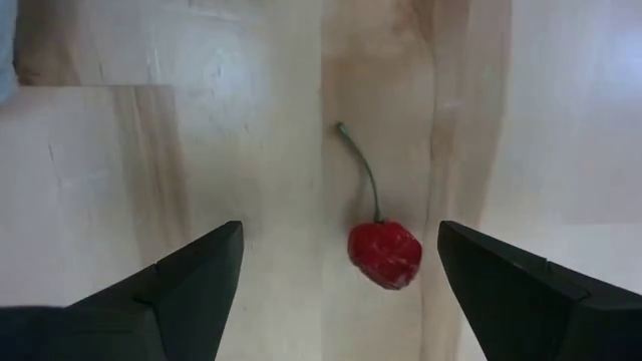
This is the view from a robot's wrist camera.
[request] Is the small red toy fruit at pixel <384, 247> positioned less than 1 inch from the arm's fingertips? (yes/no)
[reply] yes
